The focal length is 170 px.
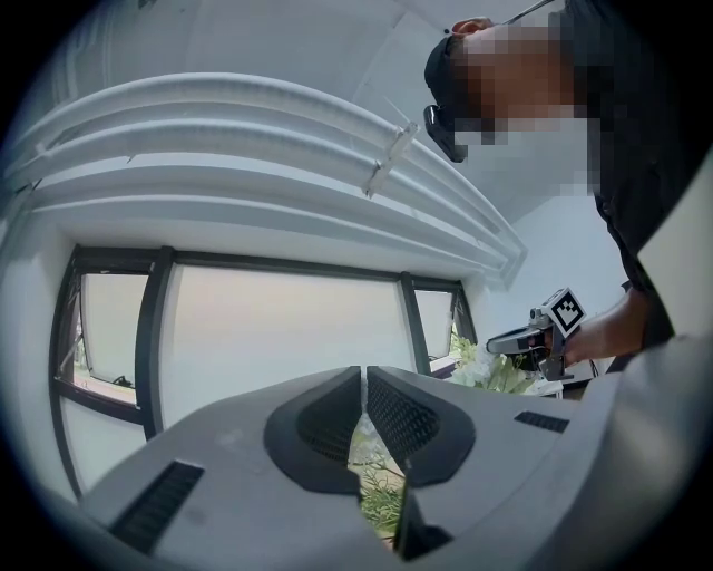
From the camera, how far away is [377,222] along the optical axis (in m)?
1.04

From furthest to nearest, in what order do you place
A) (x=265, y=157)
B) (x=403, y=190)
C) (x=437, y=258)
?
(x=437, y=258)
(x=403, y=190)
(x=265, y=157)

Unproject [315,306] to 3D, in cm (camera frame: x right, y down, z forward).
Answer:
(-27.1, 12.7, 101.6)

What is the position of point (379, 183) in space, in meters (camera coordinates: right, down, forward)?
(0.098, -0.508, 0.759)

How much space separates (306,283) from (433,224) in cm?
98.3

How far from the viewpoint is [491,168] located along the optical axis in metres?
1.60

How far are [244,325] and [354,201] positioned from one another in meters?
0.90

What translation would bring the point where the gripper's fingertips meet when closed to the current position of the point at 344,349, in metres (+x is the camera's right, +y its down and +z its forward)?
(-0.100, 0.344, 0.892)

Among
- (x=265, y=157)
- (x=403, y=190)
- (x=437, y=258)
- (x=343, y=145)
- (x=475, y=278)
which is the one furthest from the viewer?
(x=475, y=278)

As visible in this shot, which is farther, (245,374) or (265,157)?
(245,374)

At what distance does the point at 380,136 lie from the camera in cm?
54.3

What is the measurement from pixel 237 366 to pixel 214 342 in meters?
0.17

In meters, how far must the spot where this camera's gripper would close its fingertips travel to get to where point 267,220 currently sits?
0.82

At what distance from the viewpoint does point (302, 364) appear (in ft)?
2.80

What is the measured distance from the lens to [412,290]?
1371mm

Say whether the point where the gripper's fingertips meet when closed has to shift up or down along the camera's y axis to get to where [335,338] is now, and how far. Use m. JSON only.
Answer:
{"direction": "down", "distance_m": 0.272}

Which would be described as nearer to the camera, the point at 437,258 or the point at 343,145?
the point at 343,145

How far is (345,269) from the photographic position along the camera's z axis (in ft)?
3.75

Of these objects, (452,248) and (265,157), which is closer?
(265,157)

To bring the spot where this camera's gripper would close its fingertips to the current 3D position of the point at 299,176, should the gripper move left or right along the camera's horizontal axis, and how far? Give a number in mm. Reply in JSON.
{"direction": "left", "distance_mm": 297}

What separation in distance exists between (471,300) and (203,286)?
7.503ft

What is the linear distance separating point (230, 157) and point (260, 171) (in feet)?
0.50

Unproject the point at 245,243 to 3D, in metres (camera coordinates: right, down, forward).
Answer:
(-0.560, -0.206, 0.723)

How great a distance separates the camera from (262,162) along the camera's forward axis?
593 mm

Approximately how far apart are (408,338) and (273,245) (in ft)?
3.69

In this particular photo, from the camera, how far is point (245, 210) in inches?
26.05

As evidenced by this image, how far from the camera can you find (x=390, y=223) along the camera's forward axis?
3.510ft
